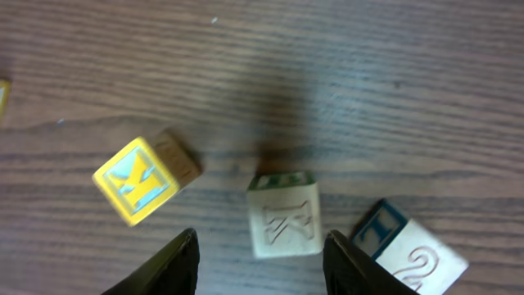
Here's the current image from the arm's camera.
Estimate the distance from the camera to the yellow block seen at [137, 183].
(1) 0.053m
(2) 0.115m
=> (2) 0.115m
Estimate the distance from the camera to the red drawing seen at [291, 217].
(1) 0.110m
(2) 0.056m
(3) 0.029m
=> (1) 0.110m
need to line the fingers up with the yellow block seen at [137, 183], which way, left or right?
(1) right
(2) left
=> (2) left
Do we move right or left to line up with the red drawing seen at [291, 217]?
(1) right
(2) left
=> (1) right
